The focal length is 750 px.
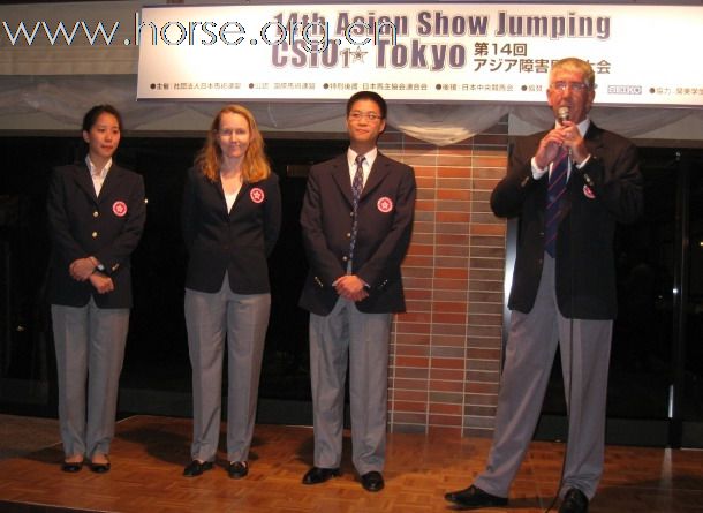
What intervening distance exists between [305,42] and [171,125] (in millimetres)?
1156

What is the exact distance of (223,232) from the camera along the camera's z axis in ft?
11.6

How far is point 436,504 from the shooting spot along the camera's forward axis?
3150 millimetres

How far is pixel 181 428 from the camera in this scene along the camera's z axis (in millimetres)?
4617

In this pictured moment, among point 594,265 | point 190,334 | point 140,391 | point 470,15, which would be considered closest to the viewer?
point 594,265

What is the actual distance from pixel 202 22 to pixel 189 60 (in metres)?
0.24

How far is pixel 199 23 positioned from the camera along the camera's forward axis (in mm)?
4453

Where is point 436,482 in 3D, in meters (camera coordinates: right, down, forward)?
(0.40, 1.06, 3.52)

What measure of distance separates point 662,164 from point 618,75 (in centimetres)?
82

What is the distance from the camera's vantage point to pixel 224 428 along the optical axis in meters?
4.65

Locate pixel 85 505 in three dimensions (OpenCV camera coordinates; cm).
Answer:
(-106, 100, 301)

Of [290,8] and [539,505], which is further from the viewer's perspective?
[290,8]

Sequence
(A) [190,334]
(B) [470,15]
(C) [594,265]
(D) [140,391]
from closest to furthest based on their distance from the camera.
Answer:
(C) [594,265] → (A) [190,334] → (B) [470,15] → (D) [140,391]

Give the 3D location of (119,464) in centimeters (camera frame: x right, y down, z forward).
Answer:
(-114, 102, 369)

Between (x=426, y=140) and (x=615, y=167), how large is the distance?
1.75m

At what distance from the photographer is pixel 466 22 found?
13.9ft

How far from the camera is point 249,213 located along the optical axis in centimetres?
356

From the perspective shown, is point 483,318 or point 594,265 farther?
point 483,318

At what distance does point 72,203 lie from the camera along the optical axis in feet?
11.9

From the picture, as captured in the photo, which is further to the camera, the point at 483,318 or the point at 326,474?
the point at 483,318

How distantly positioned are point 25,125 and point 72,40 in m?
0.77

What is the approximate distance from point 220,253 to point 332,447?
103 cm

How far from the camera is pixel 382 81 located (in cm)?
430
